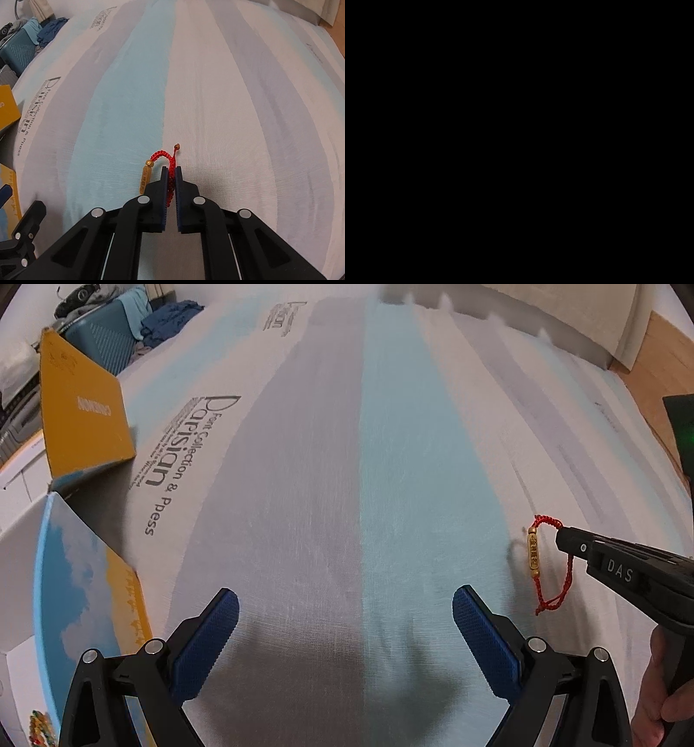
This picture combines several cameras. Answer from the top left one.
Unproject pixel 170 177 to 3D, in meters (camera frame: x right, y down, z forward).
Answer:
(-0.002, 0.032, 0.122)

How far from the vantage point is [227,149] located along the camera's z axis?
186 mm

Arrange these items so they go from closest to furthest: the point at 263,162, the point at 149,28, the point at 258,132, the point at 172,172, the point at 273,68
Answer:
1. the point at 172,172
2. the point at 263,162
3. the point at 258,132
4. the point at 273,68
5. the point at 149,28

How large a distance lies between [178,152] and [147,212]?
0.12m

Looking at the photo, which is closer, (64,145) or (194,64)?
(64,145)

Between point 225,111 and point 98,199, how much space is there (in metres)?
0.22

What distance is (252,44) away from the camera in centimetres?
32.0

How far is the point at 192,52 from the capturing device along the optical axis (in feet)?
0.98

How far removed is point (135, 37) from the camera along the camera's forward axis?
36.4 centimetres

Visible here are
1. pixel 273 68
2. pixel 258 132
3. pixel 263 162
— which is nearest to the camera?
pixel 263 162

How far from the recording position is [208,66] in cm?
27.3

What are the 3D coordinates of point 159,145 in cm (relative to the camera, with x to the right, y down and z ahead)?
(-1.6, 0.8, 19.7)

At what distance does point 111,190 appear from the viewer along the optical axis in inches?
6.70

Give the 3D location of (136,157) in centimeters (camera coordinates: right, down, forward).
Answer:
(-4.7, 2.3, 19.1)

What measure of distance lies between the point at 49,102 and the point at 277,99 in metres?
0.52

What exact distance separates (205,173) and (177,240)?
0.09 m

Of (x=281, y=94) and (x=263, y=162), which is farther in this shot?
(x=281, y=94)

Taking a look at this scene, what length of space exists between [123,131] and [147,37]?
1.051 feet

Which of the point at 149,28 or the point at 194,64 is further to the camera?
the point at 149,28

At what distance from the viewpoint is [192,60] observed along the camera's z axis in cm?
28.4

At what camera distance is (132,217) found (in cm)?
6.5

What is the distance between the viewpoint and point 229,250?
4.4cm

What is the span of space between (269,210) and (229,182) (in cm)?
7.1
